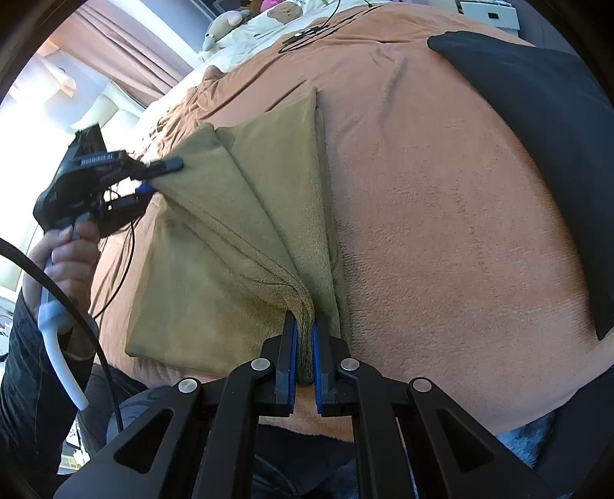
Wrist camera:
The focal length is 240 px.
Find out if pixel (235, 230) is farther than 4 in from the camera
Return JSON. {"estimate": true}
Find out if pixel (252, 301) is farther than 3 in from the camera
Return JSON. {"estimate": true}
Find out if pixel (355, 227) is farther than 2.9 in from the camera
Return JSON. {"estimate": true}
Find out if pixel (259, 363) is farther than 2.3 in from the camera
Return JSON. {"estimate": true}
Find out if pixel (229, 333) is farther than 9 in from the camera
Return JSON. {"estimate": false}
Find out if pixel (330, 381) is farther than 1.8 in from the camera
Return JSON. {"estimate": true}
